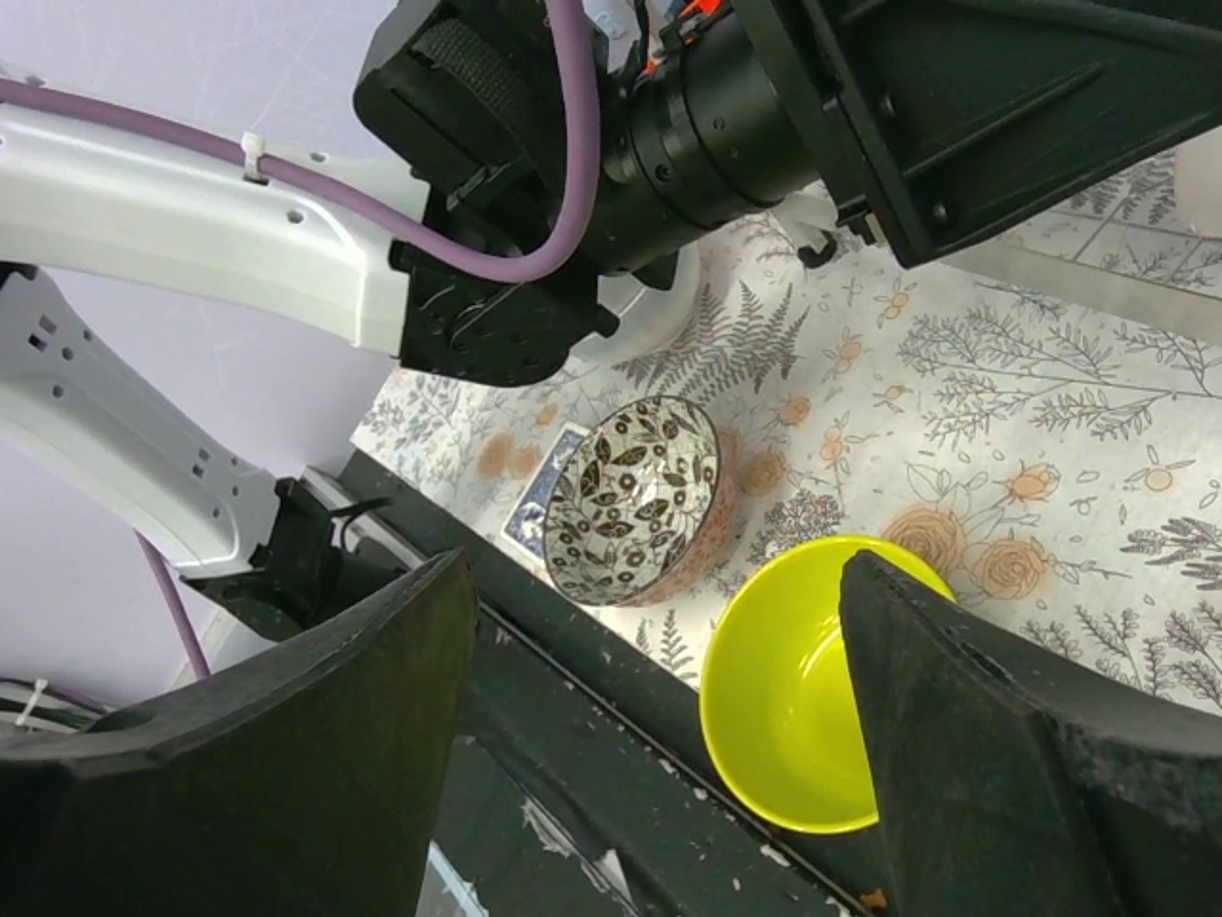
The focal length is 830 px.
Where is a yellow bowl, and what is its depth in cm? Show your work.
Location: (783, 736)
Opposite edges: (763, 818), (859, 537)
Span in pixels = √((859 − 763)² + (818 − 537)²) = 297 px
Real span ≈ 11.3 cm
Depth = focal length × real span ÷ span in pixels = 830 × 11.3 ÷ 297 = 31.6 cm
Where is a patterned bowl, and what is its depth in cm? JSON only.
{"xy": [642, 497], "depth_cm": 47.4}
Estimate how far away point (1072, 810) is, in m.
0.07
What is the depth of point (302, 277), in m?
0.30
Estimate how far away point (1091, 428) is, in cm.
34.1
